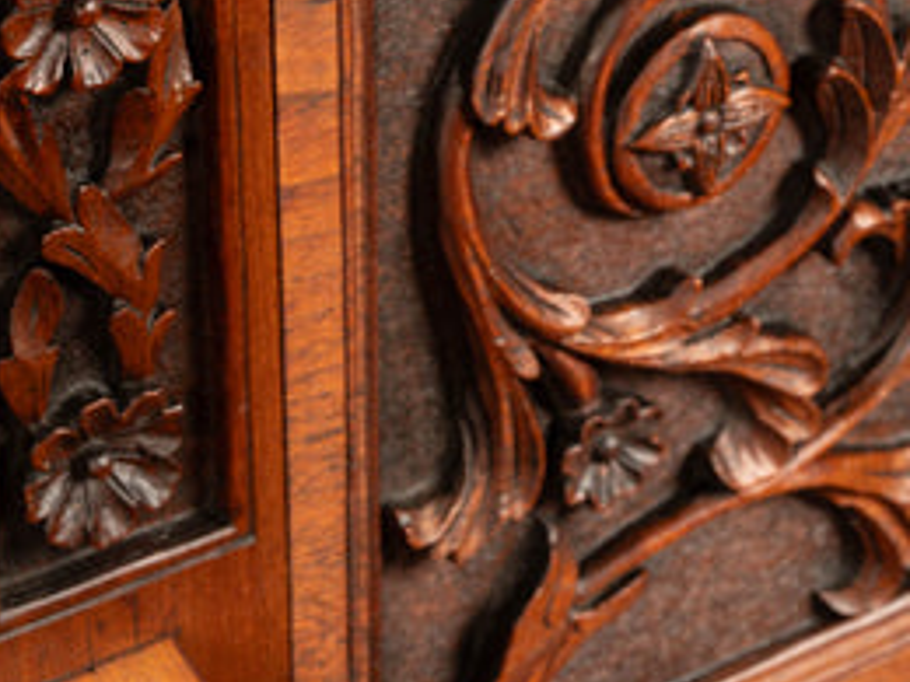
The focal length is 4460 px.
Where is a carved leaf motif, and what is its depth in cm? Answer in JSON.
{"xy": [484, 393], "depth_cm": 97.0}
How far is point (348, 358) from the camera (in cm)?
94.9
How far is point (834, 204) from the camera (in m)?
0.991
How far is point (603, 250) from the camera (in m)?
0.974
